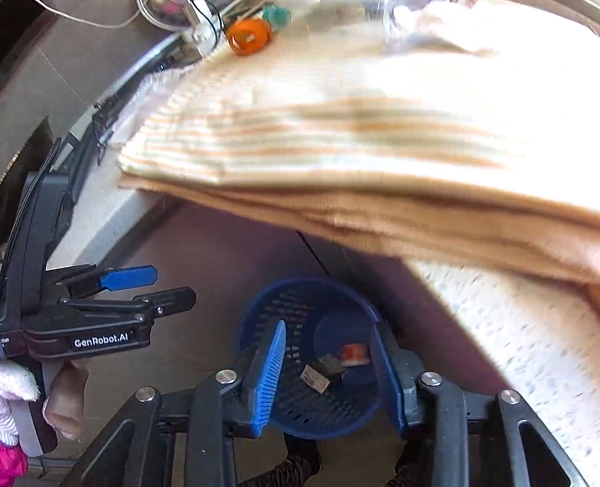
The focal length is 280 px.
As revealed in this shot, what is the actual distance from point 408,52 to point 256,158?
14.4 cm

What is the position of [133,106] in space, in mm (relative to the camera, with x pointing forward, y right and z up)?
(387, -306, 247)

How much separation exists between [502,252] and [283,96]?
0.180m

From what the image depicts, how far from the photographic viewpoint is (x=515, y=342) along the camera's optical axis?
8.4 centimetres

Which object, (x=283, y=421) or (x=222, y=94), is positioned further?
(x=283, y=421)

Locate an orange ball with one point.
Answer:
(249,36)

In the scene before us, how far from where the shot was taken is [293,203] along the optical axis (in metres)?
0.164

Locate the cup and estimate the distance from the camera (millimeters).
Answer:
(354, 355), 529 millimeters

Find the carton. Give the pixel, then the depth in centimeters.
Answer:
(316, 377), 50.0 centimeters

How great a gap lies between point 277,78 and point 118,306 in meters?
0.211

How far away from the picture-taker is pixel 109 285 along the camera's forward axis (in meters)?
0.195

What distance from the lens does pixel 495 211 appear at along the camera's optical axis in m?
0.096

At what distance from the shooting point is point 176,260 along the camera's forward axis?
35.9 cm

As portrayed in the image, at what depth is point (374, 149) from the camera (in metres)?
0.136

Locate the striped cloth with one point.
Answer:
[366,121]

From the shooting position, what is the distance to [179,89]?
0.277m

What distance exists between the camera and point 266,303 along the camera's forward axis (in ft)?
1.384

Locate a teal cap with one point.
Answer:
(276, 15)

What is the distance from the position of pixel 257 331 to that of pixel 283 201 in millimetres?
329

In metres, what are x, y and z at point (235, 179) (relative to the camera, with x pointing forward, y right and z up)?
(0.185, -0.045, 0.044)

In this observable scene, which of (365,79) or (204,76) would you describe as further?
(204,76)

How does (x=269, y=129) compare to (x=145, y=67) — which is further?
(x=145, y=67)
